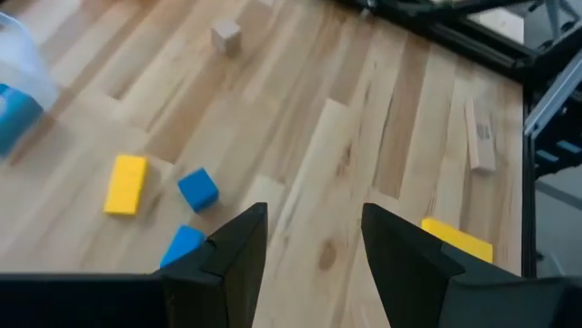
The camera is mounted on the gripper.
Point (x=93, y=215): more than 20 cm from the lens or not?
yes
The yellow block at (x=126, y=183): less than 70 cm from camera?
yes
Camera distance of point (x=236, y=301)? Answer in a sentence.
The camera sees point (x=236, y=301) at a depth of 6.5 cm.
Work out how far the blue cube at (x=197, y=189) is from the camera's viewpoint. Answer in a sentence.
The range from the camera to the blue cube at (x=197, y=189) is 29.4 cm.
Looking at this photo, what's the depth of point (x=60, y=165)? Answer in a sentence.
Point (x=60, y=165) has a depth from the camera of 30.0 cm.
